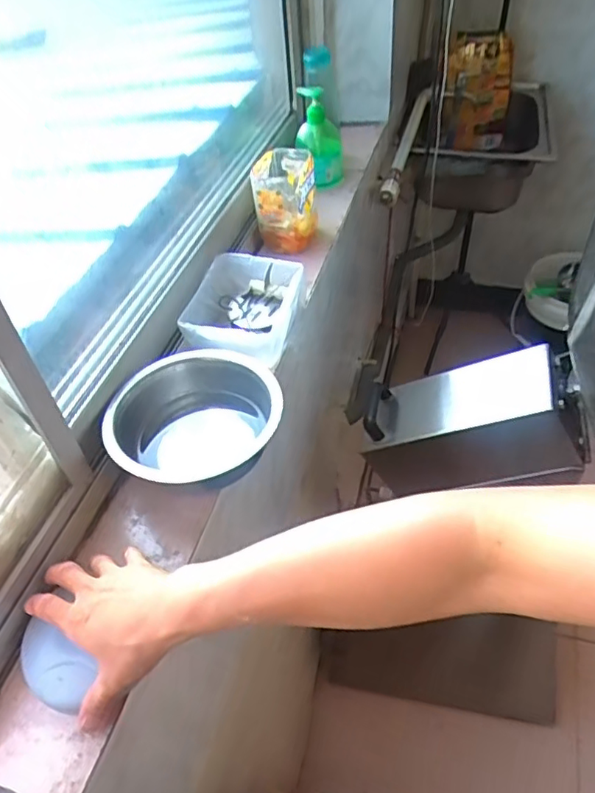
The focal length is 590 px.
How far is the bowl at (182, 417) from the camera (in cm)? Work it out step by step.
Edges: (103, 417), (281, 417)
Real size: about 20.1 cm
Size in the image = 281 - 103 = 178 px
Depth = focal length * real size / size in the image = 590 * 20.1 / 178 = 66.6 cm
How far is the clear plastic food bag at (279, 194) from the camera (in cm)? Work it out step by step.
Edges: (281, 147), (288, 254)
Real size: about 17.3 cm
Size in the image = sqrt((288 - 281)^2 + (254 - 147)^2) = 107 px
Depth = focal length * real size / size in the image = 590 * 17.3 / 107 = 95.4 cm
